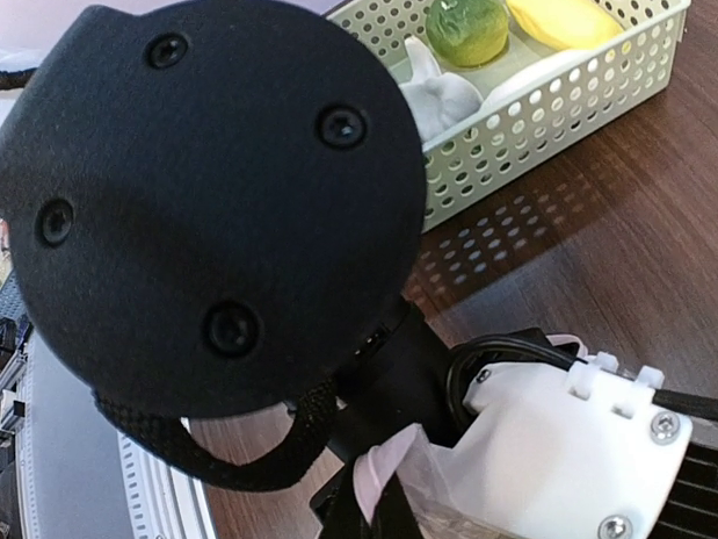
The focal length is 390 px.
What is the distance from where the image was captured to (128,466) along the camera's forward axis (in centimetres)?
33.0

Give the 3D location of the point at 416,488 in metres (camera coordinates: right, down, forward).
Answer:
(0.014, 0.054, 0.086)

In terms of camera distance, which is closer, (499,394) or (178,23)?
(178,23)

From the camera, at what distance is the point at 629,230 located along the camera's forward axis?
204 millimetres

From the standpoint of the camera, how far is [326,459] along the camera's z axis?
0.799 feet

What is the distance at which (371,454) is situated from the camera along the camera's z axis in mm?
87

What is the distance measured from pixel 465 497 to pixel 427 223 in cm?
20.0

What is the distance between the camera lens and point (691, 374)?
0.158 meters

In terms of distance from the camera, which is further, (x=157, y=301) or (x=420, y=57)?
(x=420, y=57)

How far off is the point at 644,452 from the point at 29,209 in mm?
119

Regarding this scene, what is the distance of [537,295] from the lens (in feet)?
0.724

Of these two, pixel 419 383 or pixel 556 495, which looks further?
pixel 419 383

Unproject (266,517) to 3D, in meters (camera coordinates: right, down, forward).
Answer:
(-0.068, 0.182, 0.245)

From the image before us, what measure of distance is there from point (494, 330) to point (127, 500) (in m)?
0.394

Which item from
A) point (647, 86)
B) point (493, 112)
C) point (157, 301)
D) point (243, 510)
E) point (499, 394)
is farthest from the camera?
point (243, 510)

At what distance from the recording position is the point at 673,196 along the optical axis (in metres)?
0.194

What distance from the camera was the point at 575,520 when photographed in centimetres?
6.3

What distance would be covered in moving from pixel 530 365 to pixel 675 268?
168 mm

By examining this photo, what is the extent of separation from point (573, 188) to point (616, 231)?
42 mm

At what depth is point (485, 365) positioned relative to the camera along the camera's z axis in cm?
10.6

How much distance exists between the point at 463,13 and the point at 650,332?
27.0 cm

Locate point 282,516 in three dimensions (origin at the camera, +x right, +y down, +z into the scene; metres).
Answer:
(-0.055, 0.176, 0.240)

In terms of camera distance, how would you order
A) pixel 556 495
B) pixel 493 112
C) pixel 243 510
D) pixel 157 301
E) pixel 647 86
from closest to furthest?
pixel 157 301, pixel 556 495, pixel 493 112, pixel 647 86, pixel 243 510
